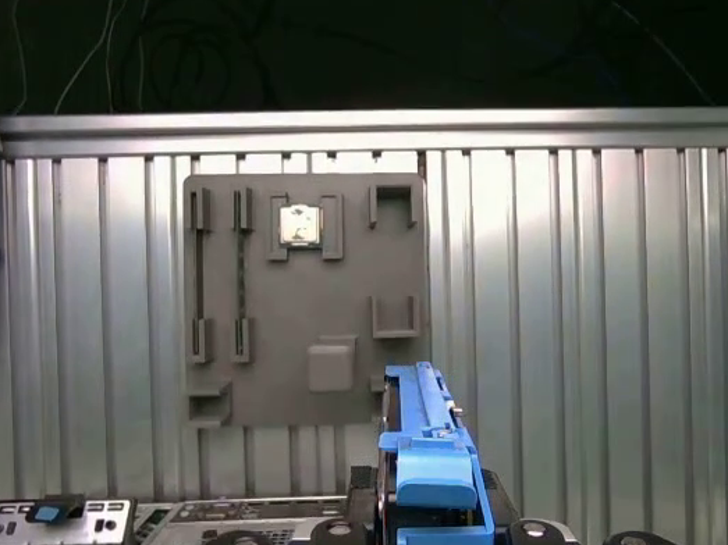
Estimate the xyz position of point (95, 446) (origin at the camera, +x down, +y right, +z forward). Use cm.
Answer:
(15.3, -23.5, 49.1)

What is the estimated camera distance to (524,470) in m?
0.486

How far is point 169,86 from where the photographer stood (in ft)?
4.402

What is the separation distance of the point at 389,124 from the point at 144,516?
38.7 centimetres

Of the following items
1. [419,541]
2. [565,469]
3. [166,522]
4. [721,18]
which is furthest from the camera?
[721,18]

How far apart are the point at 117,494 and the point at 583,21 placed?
1390 millimetres

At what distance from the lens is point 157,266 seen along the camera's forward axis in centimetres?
49.2

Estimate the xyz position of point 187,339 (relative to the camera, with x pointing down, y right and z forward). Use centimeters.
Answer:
(5.6, -14.6, 46.3)

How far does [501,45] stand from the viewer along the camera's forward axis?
132.9 centimetres

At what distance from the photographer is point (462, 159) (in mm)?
493

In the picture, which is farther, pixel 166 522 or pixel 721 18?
pixel 721 18

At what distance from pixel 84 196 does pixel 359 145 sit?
24.5cm

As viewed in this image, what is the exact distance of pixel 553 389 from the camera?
1.599 ft

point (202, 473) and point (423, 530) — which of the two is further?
point (202, 473)

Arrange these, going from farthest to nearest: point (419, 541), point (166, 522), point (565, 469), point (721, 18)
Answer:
point (721, 18), point (565, 469), point (166, 522), point (419, 541)

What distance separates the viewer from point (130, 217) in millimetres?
493

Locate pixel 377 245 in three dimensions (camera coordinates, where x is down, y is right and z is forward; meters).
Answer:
(-0.024, 0.013, 0.481)

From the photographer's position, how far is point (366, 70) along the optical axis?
4.369ft

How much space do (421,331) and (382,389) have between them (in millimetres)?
70

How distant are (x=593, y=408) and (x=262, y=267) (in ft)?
1.058

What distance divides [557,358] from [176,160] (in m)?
0.383

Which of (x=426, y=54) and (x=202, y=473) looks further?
(x=426, y=54)

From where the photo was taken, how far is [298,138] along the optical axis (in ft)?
1.611
